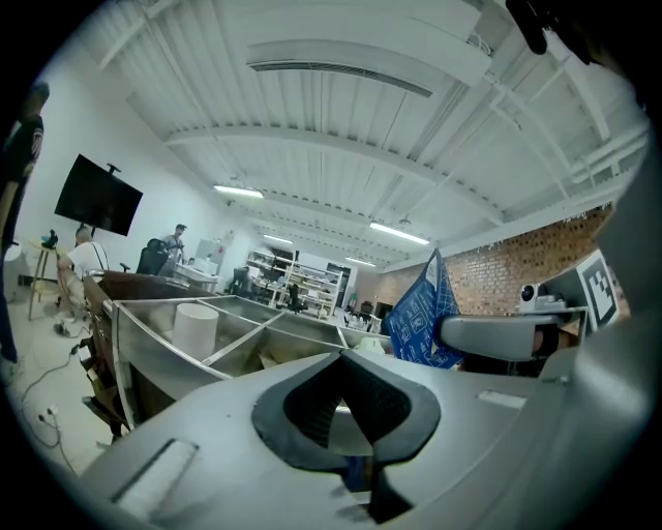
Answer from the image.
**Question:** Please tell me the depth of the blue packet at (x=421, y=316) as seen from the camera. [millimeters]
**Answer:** Approximately 124 mm.

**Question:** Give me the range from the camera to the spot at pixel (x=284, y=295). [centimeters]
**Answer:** Close to 411.9 cm.

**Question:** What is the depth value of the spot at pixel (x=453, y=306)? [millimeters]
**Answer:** That's 103 mm.

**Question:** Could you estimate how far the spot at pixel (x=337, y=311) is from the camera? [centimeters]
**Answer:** Roughly 427.1 cm.

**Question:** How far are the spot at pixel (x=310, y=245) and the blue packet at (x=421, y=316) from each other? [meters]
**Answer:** roughly 4.194 m

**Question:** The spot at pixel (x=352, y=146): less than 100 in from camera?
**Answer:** Yep.

